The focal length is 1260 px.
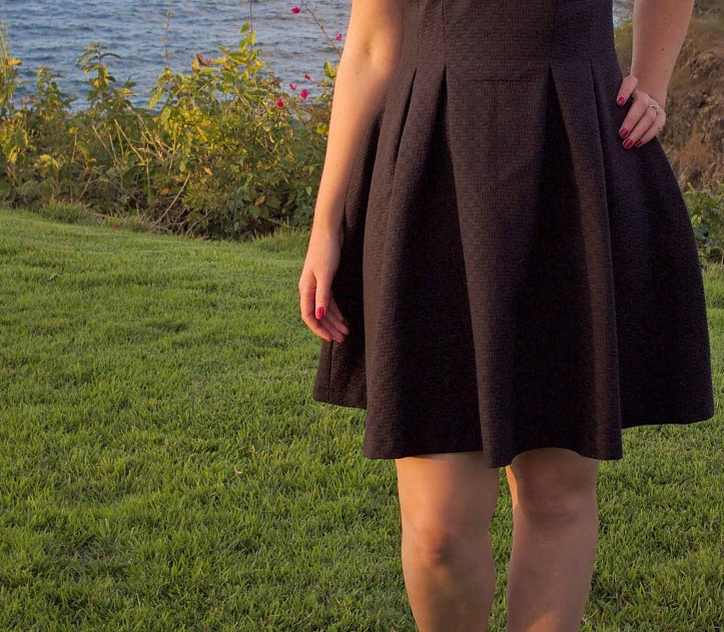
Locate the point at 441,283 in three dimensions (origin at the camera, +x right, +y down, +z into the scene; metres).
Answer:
(0.14, -0.06, 2.21)

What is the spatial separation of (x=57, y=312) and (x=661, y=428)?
7.67 feet

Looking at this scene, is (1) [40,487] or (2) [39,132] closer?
(1) [40,487]

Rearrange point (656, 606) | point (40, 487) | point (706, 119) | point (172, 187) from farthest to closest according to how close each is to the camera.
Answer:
point (706, 119)
point (172, 187)
point (40, 487)
point (656, 606)

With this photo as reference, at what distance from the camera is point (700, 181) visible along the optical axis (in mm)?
9915

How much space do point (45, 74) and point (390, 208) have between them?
20.9ft

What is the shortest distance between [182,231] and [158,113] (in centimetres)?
104

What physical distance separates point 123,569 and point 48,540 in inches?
9.3

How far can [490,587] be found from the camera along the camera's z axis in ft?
7.81

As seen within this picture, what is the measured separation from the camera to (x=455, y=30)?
6.99 ft

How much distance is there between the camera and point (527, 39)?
2086mm

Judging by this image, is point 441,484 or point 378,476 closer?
point 441,484

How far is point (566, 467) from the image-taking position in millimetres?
2278

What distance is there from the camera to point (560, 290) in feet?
7.14

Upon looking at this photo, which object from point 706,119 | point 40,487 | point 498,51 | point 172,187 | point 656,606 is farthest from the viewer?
point 706,119

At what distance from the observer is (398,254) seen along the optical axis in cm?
218

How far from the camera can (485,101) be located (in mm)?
2105

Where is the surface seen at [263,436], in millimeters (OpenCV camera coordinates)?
(-295, 363, 3971)

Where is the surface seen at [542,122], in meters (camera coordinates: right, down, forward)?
(0.30, -0.32, 2.09)

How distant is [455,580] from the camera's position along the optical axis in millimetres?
2342

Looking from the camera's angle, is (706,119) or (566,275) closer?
(566,275)

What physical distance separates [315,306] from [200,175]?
477 centimetres

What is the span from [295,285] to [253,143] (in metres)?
1.79
